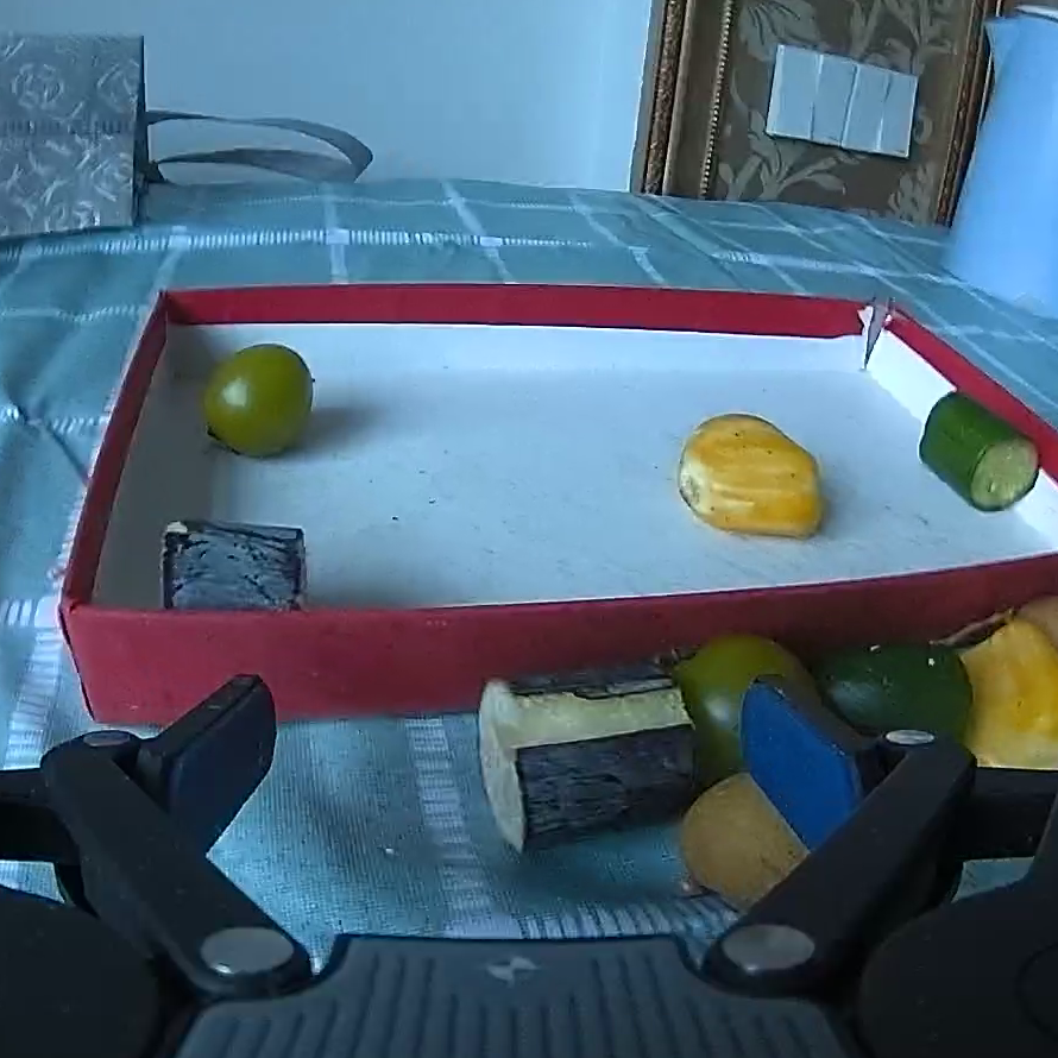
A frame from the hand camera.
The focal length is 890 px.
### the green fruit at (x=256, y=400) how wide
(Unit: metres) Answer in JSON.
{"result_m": 0.03}

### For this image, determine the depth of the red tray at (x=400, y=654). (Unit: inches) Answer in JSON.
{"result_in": 7}

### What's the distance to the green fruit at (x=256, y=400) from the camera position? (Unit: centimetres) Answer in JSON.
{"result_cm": 26}

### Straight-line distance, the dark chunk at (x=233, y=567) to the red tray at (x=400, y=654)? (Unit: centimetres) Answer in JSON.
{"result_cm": 4}

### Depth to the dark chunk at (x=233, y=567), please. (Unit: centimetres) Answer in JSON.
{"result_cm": 18}

